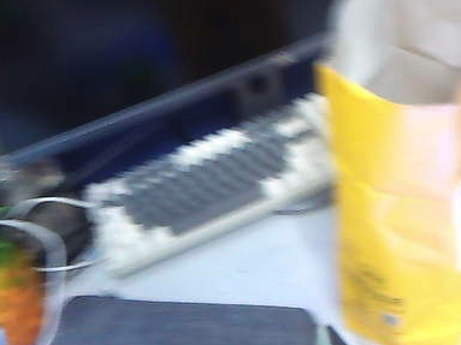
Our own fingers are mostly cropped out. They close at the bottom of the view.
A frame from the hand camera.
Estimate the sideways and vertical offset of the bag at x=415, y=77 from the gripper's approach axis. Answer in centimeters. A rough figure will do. right by 17, down by 10
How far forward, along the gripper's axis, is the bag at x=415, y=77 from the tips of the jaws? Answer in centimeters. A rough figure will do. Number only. 33
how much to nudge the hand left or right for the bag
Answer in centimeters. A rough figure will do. right by 17
